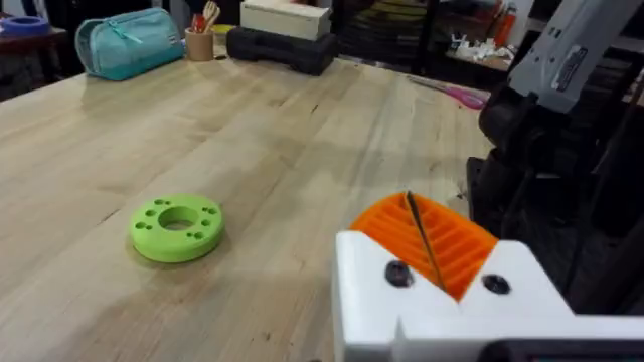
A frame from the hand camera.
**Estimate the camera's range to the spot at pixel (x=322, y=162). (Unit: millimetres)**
Approx. 539 mm

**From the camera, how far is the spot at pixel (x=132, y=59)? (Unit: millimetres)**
Approx. 684 mm

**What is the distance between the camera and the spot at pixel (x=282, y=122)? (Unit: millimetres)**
Approx. 631 mm

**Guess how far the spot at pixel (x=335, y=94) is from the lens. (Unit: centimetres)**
Approx. 76.8 cm

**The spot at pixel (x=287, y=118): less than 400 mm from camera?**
No

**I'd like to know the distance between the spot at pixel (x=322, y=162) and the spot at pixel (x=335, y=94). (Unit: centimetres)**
Approx. 27.9 cm

